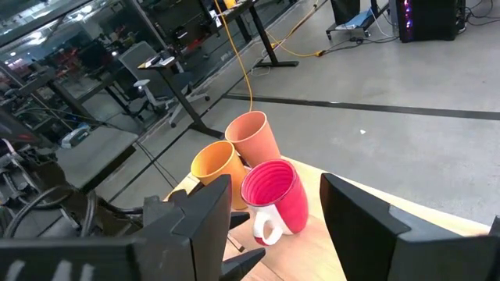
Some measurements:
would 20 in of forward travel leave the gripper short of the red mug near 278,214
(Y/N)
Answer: N
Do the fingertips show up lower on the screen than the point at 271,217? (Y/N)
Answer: N
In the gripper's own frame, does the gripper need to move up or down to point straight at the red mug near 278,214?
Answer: down
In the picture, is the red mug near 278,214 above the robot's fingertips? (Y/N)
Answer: N
